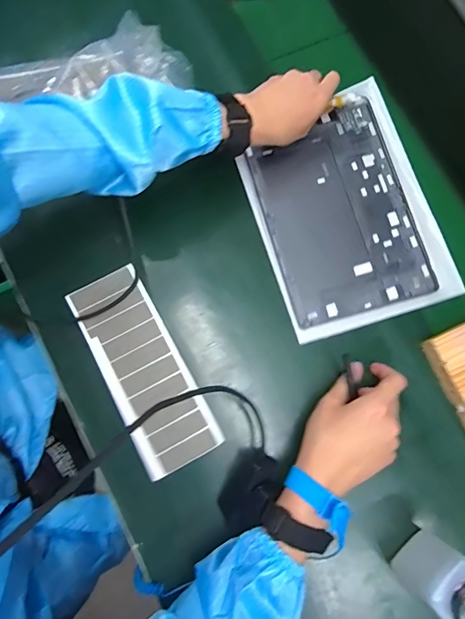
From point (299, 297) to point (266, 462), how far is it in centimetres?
18.1

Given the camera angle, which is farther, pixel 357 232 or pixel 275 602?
pixel 357 232

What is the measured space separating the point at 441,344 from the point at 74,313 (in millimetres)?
398

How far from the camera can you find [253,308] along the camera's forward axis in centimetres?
47.7

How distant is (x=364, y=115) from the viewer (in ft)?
1.730

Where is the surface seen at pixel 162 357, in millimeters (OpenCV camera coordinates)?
(-75, 52, 461)

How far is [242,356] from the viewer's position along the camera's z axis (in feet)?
1.534

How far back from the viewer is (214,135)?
1.342ft

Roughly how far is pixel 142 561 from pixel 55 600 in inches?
6.56

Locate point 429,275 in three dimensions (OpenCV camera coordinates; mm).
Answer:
(227, -39, 492)

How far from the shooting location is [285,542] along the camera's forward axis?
1.239 feet

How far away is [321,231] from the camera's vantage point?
1.631 feet

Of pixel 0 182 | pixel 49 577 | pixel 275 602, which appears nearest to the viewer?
pixel 0 182

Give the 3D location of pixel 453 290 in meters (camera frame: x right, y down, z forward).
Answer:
(0.252, -0.022, 0.489)

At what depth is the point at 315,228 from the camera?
496mm

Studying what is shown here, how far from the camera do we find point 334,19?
1.883ft

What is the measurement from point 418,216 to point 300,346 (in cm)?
21.5

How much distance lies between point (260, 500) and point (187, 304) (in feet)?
0.701

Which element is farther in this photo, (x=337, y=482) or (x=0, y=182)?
(x=337, y=482)

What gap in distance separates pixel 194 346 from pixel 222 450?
11.7 cm

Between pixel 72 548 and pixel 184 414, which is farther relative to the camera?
pixel 72 548

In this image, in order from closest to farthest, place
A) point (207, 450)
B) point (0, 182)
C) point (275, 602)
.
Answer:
point (0, 182) < point (275, 602) < point (207, 450)

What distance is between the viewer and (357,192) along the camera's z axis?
1.673 feet
